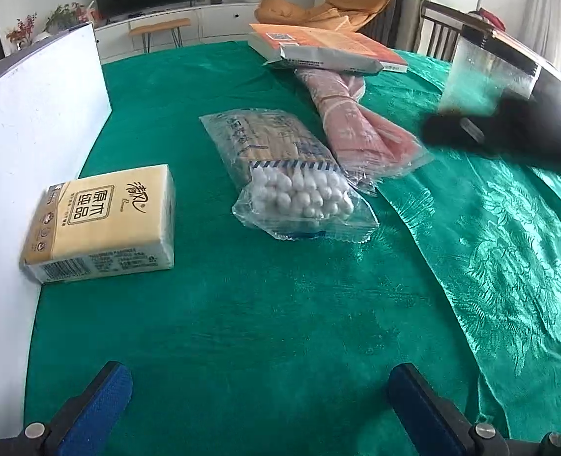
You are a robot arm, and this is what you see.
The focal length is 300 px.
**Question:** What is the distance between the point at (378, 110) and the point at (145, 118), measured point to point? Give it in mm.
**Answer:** About 216mm.

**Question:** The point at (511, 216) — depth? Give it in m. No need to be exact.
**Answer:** About 0.19m.

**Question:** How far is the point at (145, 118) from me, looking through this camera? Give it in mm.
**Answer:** About 240mm.

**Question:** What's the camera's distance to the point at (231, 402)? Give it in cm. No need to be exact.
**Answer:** About 10cm.

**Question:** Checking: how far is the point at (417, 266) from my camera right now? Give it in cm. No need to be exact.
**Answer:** About 15cm.

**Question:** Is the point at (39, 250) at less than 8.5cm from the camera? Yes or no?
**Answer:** No.

